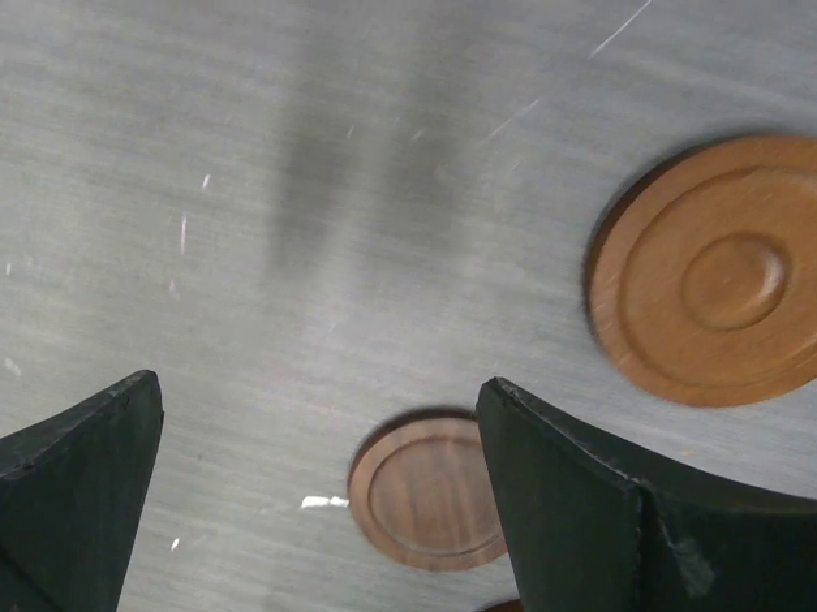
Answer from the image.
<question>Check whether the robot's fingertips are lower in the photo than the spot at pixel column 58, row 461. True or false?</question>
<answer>false</answer>
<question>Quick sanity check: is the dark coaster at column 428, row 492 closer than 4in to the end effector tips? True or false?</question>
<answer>false</answer>
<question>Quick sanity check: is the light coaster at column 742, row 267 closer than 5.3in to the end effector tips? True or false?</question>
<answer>false</answer>
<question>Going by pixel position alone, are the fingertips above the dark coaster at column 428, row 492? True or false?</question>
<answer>true</answer>
